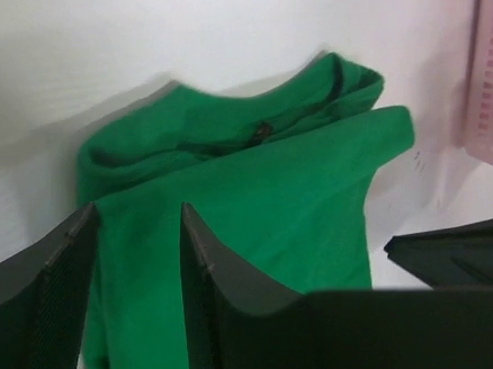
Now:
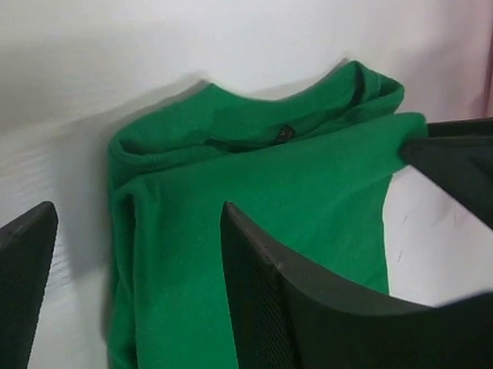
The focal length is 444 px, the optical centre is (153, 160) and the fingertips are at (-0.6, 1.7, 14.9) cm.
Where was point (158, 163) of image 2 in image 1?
[129, 174]
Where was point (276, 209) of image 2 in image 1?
[254, 214]
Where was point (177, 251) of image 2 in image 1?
[150, 261]
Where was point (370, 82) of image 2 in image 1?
[349, 74]
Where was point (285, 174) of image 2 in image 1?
[260, 176]
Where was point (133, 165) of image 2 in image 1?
[104, 177]
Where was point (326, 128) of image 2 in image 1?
[305, 125]
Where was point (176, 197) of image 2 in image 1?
[148, 208]
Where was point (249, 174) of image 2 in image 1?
[222, 178]
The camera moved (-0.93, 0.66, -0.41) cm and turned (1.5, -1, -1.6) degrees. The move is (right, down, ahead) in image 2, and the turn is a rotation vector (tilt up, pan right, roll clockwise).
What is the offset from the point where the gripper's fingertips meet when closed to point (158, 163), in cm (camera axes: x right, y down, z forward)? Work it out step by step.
Same point in image 1: (129, 174)
Lens distortion: small
Corrected for the turn = (129, 174) rotated by (-1.5, 1, 1.6) degrees = (136, 185)
Parallax in x = 136 - 158 = -22 px
Pixels from centre = 136 - 153 = -17 px
Depth = (focal length * move right - pixels from centre * move ahead) / parallax = (444 * (-0.93) - (-17) * (-0.41)) / (-22) = (-412.92 - 6.97) / (-22) = -419.89 / (-22) = 19.1 cm
Right of the camera = (x - centre x) * depth / focal length = (158 - 153) * 19.1 / 444 = 0.2 cm
Down from the camera = (y - centre y) * depth / focal length = (163 - 160) * 19.1 / 444 = 0.1 cm
From the fingertips = (right, down, depth) - fingertips = (0.2, 0.1, 19.1) - (-0.6, 1.7, 14.9) = (0.8, -1.6, 4.2) cm
Between the fingers? no
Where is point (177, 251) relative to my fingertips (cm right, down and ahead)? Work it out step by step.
Same point in image 1: (150, 261)
Lens distortion: small
Corrected for the turn = (150, 261) rotated by (-1.5, 1, 1.6) degrees = (155, 273)
Parallax in x = 155 - 177 = -22 px
Pixels from centre = 155 - 153 = 2 px
Depth = (focal length * move right - pixels from centre * move ahead) / parallax = (444 * (-0.93) - 2 * (-0.41)) / (-22) = (-412.92 - (-0.82)) / (-22) = -412.1 / (-22) = 18.7 cm
Right of the camera = (x - centre x) * depth / focal length = (177 - 153) * 18.7 / 444 = 1.0 cm
Down from the camera = (y - centre y) * depth / focal length = (251 - 160) * 18.7 / 444 = 3.8 cm
From the fingertips = (right, down, depth) - fingertips = (1.0, 3.8, 18.7) - (-0.6, 1.7, 14.9) = (1.6, 2.1, 3.8) cm
Between the fingers? no
